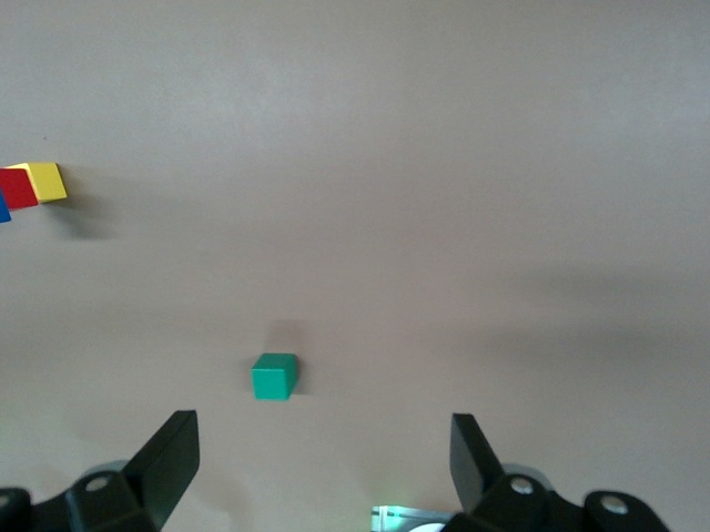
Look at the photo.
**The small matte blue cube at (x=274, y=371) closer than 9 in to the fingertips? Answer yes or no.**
No

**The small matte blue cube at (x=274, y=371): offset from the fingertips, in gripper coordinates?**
3.9 in to the left, 5.1 in down and 16.1 in forward

